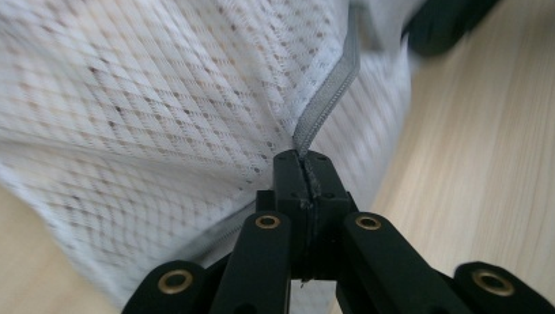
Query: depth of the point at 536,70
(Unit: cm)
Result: 19.4 centimeters
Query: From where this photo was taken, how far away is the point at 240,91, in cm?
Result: 16.6 centimeters
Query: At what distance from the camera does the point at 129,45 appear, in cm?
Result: 15.8 centimeters
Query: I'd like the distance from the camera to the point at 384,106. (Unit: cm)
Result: 16.9 centimeters
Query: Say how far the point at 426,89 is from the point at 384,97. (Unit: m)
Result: 0.039 meters
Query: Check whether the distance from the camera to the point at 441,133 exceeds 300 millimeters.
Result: no
